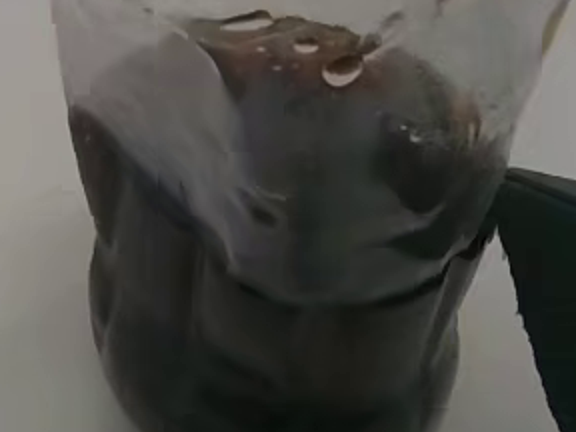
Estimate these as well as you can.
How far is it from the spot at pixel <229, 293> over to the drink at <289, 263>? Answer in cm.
0.9 centimeters

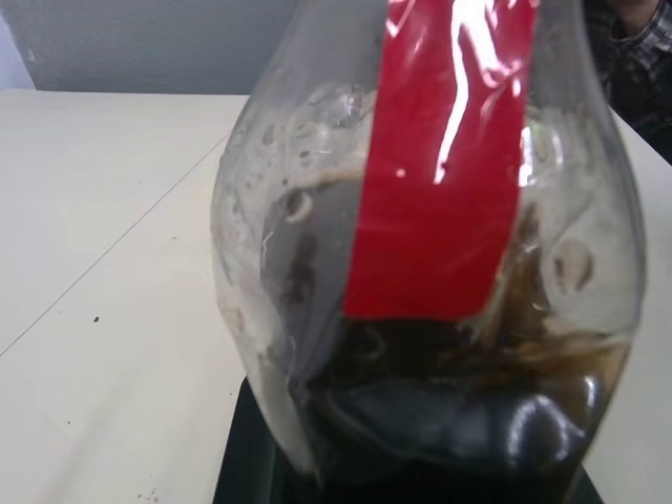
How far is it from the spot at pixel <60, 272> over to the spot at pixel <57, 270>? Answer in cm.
0.4 centimeters

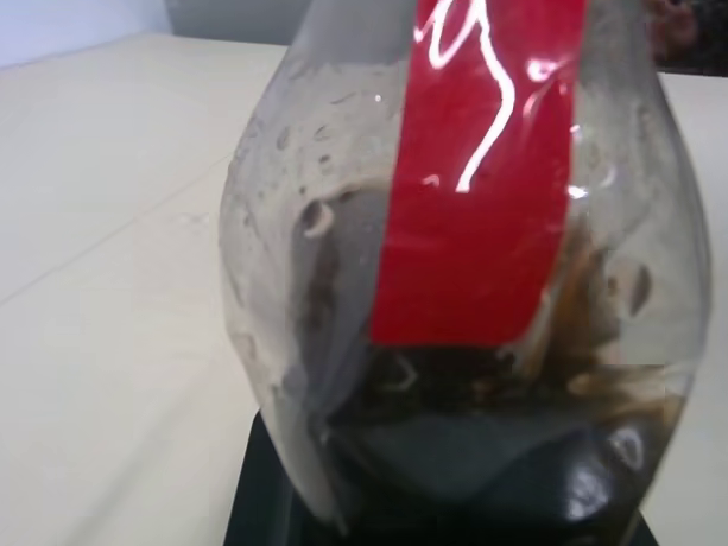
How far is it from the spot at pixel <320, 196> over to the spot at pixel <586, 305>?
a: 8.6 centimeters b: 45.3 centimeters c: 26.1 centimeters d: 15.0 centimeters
a: 8.6 centimeters

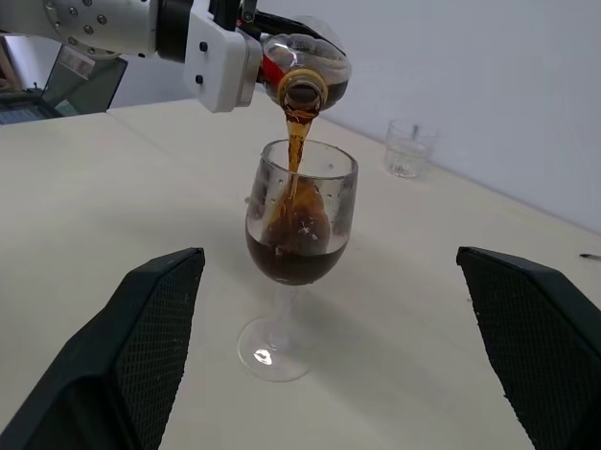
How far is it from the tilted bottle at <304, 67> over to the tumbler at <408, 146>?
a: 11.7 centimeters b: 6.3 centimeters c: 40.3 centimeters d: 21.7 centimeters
c: 40.3 centimeters

